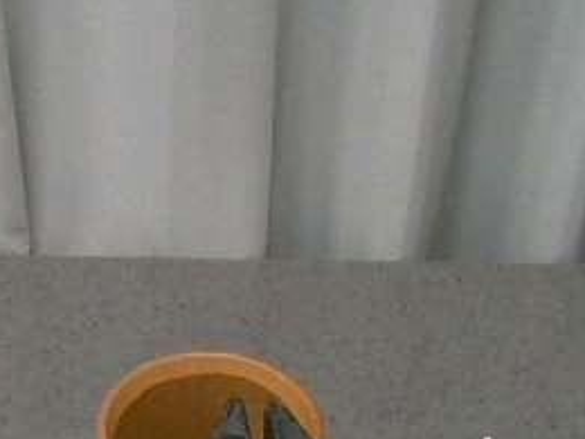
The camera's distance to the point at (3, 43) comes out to 552 millimetres.
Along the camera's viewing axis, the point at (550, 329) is 598 millimetres out.
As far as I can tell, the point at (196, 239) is 629 millimetres from the camera.
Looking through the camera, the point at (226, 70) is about 572 millimetres away.
